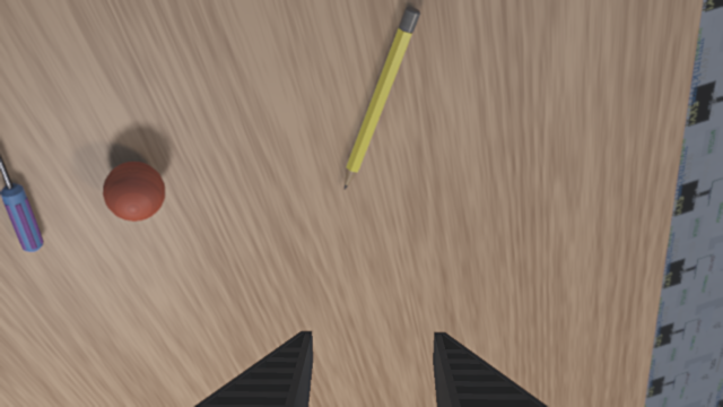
What's the fingertip-to-target distance if the target is the pencil at pixel (382, 91)?
Answer:
roughly 30 centimetres
Would the gripper have to move left or right to meet the surface at (601, 107)?
Answer:
right
If the gripper moves 11 centimetres in the direction it points, is it still short of the ball at pixel (133, 191), or not? Reply YES or NO.
Answer:
YES
What's the remaining forward stroke to the screwdriver at pixel (20, 213)?
Answer:
roughly 26 centimetres
The surface at (23, 241) within 62 centimetres of the fingers' ends? Reply YES or NO.
Answer:
YES
Should you shift left or right to be lined up with the screwdriver at pixel (20, 213)?
Answer:
left
The surface at (238, 303) — depth?
Answer:
roughly 55 centimetres
